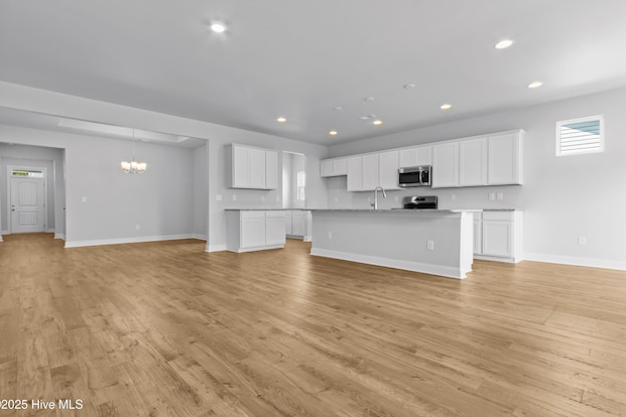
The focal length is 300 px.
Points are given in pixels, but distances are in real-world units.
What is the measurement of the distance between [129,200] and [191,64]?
5.74m

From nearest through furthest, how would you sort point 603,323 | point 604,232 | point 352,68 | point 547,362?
point 547,362, point 603,323, point 352,68, point 604,232

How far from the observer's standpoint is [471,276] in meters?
4.09

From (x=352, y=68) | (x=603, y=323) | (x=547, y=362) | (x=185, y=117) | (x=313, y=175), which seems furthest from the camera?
(x=313, y=175)

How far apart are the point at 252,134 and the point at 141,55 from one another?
12.3ft

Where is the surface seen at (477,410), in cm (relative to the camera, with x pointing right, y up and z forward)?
(76, -93, 140)

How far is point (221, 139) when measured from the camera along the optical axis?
6736 millimetres

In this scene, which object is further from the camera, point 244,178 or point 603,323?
point 244,178

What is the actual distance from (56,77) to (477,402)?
5685 mm

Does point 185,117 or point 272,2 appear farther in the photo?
point 185,117

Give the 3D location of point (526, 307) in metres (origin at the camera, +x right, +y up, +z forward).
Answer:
(2.00, -0.93, 2.85)

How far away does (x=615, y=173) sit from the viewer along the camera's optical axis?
464cm

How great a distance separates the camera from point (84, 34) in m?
3.10

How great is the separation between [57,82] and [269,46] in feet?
10.6

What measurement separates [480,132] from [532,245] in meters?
2.29

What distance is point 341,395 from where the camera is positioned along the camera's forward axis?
151cm

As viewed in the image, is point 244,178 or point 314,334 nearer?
point 314,334

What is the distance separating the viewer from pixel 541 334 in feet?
7.34

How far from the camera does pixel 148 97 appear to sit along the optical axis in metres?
4.87

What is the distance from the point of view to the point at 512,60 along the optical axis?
365cm

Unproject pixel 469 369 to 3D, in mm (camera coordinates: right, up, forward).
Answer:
(904, -930, 1758)

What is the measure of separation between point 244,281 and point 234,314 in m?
1.18

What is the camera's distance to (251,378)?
166 cm
